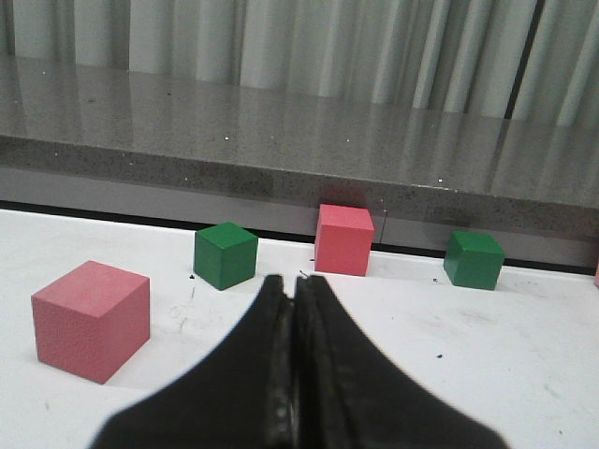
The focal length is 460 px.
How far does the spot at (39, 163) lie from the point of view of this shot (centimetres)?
56.5 centimetres
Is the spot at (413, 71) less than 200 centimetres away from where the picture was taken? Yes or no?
yes
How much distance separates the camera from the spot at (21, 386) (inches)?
12.9 inches
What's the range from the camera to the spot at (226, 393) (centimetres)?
6.4 centimetres
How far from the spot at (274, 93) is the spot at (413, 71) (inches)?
13.8 inches
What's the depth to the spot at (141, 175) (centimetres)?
56.7 centimetres
